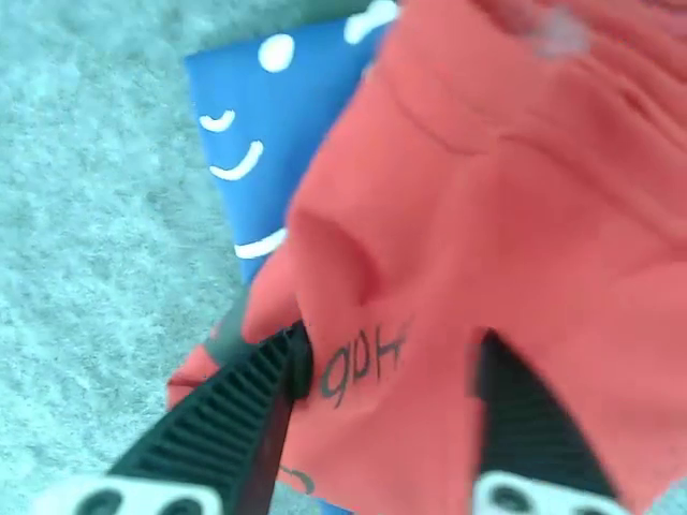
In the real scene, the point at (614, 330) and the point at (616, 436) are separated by 0.031 m, point to point.
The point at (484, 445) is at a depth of 0.087 m.
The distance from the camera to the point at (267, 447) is 0.095 m.
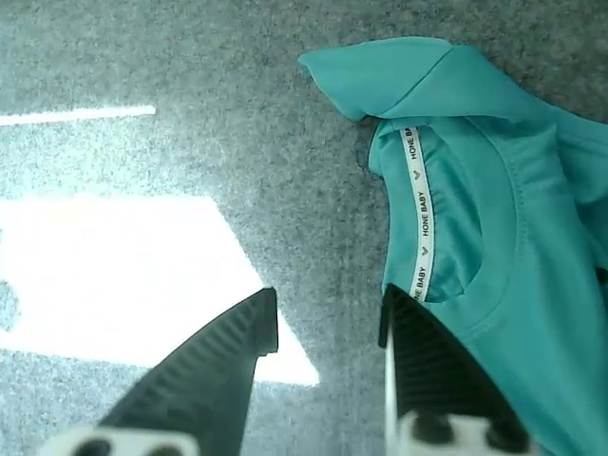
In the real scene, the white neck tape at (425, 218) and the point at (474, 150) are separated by 0.048 m, point to point.
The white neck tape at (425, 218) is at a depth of 0.260 m.
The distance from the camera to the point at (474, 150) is 0.247 m.
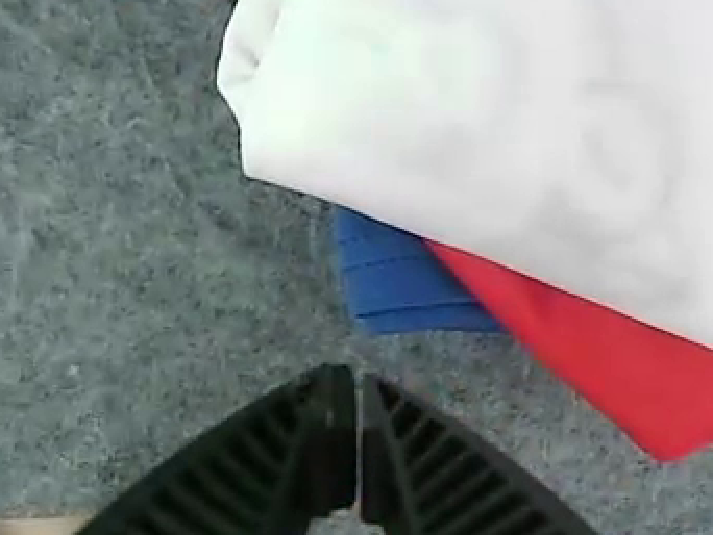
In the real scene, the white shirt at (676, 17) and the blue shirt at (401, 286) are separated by 0.078 m, point to point.
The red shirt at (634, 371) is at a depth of 0.191 m.
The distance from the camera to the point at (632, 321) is 0.186 m.
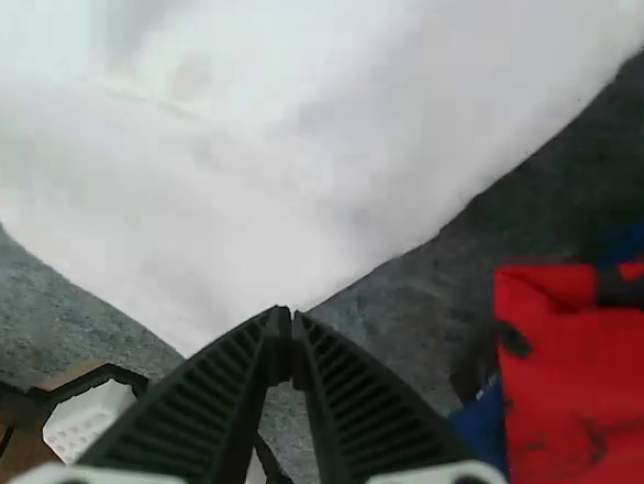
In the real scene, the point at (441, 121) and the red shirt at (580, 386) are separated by 0.066 m, point to point.
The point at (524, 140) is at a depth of 0.117 m.
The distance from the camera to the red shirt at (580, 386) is 0.105 m.
